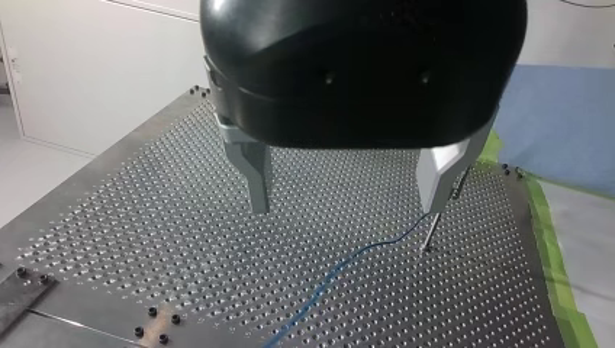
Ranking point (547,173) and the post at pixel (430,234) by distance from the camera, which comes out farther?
Point (547,173).
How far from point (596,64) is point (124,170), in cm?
Around 151.3cm.
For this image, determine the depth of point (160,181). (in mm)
Around 755mm.
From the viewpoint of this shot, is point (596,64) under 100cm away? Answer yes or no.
No.
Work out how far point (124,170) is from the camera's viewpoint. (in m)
Around 0.763m.
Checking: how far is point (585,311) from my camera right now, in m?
Around 0.677m.
